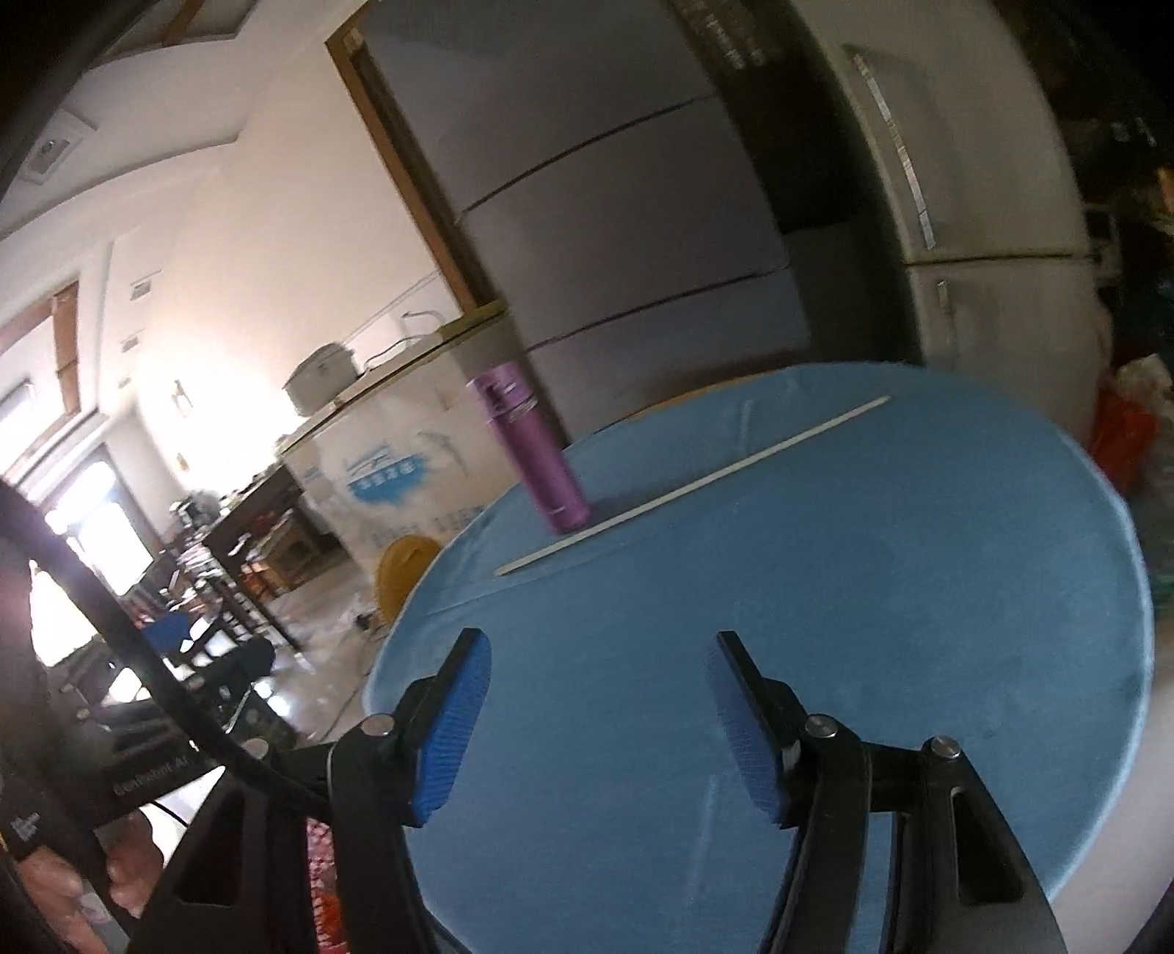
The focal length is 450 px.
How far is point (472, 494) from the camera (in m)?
1.31
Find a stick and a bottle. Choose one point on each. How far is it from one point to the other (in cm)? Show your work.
Stick: at (694, 485), depth ≈ 53.2 cm
Bottle: at (533, 456), depth ≈ 52.2 cm
Offset across the image ≈ 19.5 cm
Depth offset = 53.2 − 52.2 = 1.0 cm
Straight-line distance = √(offset across the image² + depth offset²) = √(19.5² + 1.0²) = 19.5 cm
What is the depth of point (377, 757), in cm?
6.6
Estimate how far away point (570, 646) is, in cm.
40.8
